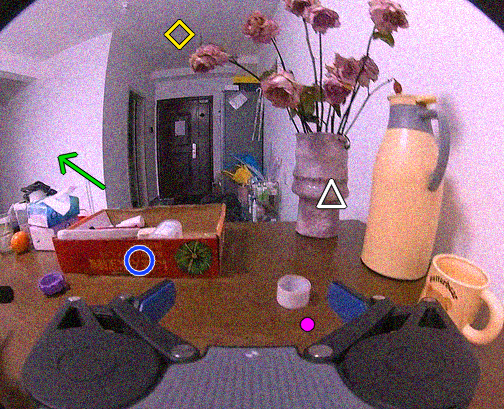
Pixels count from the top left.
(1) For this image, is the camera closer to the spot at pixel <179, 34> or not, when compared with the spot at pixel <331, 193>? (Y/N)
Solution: N
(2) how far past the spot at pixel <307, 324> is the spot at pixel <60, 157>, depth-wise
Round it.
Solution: 1.86 meters
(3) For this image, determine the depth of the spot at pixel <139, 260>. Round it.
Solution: 0.34 meters
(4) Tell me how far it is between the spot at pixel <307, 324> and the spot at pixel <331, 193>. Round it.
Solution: 0.31 meters
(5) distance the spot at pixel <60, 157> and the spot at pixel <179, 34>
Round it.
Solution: 2.30 meters
